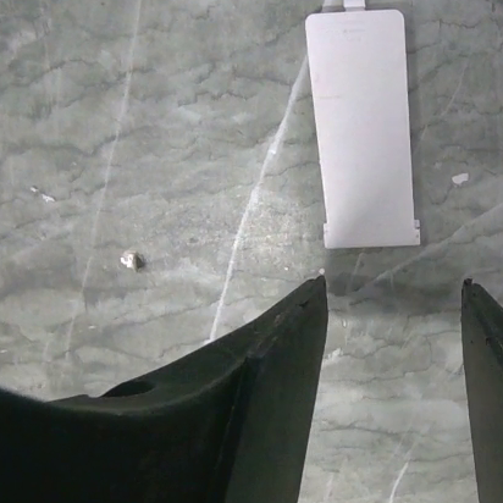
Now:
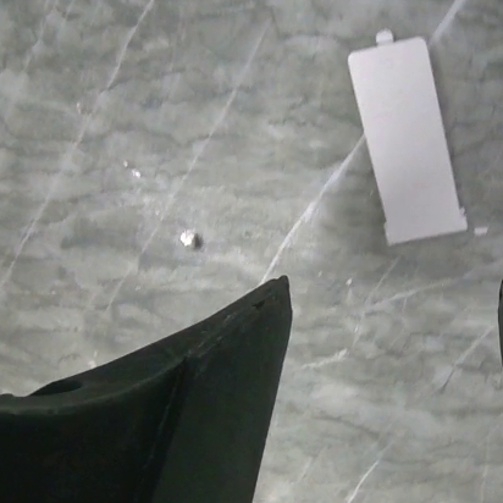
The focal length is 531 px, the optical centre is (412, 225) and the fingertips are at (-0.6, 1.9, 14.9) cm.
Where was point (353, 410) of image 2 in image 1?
[364, 414]
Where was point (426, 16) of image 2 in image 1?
out of view
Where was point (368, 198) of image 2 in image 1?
[318, 169]
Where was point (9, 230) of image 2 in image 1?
out of view
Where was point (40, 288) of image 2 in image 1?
out of view
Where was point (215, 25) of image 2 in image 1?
out of view
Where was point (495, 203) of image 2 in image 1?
[469, 141]
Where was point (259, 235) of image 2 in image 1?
[205, 239]
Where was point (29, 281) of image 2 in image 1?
out of view
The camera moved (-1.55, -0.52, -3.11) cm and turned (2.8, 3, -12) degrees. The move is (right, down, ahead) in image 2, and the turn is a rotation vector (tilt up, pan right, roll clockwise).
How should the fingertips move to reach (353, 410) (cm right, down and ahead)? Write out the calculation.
Same point in image 1: (364, 414)
Lens distortion: small
Corrected for the turn = (364, 414) rotated by (-2.8, -3, 12) degrees = (293, 428)
Disparity in x = 293 − 353 = -60 px
Pixels from centre = 293 − 412 = -119 px
Depth = (focal length × move right − pixels from centre × move ahead) ÷ disparity = (531 × (-1.55) − (-119) × (-3.11)) ÷ (-60) = (-823.05 − 370.09) ÷ (-60) = -1193.14 ÷ (-60) = 19.9 cm
Right of the camera = (x − centre x) × depth ÷ focal length = (353 − 412) × 19.9 ÷ 531 = -2.2 cm
Down from the camera = (y − centre y) × depth ÷ focal length = (410 − 225) × 19.9 ÷ 531 = 6.9 cm
Offset = (right, down, depth) − fingertips = (-2.2, 6.9, 19.9) − (-0.6, 1.9, 14.9) = (-1.6, 5.0, 5.0) cm
Between the fingers? no
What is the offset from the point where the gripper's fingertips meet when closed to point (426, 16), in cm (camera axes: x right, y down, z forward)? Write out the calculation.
Same point in image 1: out of view, so can't triangulate
Depth by eye ≈ 15.5 cm
Right of the camera = (x − centre x) × depth ÷ focal length = (426 − 412) × 15.5 ÷ 531 = 0.4 cm
Down from the camera = (y − centre y) × depth ÷ focal length = (16 − 225) × 15.5 ÷ 531 = -6.1 cm
Offset = (right, down, depth) − fingertips = (0.4, -6.1, 15.5) − (-0.6, 1.9, 14.9) = (1.0, -8.0, 0.6) cm
Between the fingers? no
